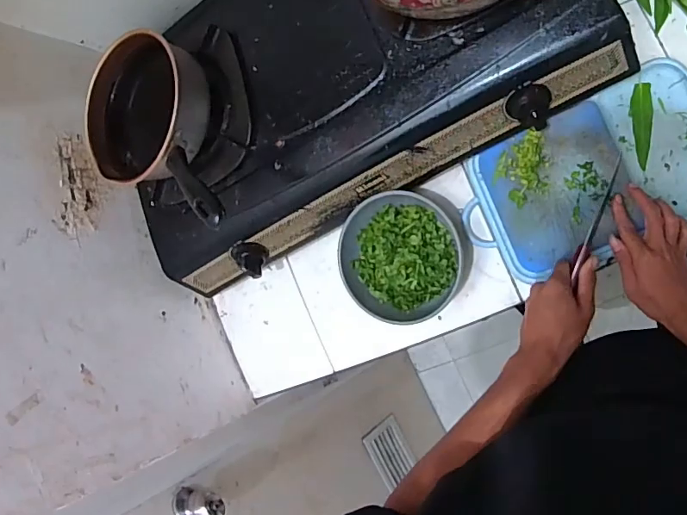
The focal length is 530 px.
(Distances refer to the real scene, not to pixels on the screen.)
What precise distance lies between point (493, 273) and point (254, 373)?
0.436m

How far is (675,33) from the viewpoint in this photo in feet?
1.742

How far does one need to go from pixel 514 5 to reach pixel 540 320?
13.65 inches

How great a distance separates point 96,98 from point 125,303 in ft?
0.919

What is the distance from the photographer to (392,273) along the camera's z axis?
2.214 feet

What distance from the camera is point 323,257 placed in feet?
2.526

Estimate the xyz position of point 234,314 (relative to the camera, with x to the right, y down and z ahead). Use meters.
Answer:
(-0.185, 0.097, 0.874)

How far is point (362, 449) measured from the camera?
1201mm

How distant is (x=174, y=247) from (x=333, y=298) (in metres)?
0.252

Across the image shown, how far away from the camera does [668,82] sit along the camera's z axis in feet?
1.742

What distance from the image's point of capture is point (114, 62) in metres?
0.671

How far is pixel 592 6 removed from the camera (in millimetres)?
474

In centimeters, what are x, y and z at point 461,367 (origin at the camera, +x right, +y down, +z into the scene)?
(35.3, 35.0, 161.9)

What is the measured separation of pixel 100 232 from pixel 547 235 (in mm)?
624

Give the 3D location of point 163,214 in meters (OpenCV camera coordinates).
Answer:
(-0.275, -0.054, 0.769)

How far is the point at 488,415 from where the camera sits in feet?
1.627

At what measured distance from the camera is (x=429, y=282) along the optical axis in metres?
0.664

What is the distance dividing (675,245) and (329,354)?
20.02 inches
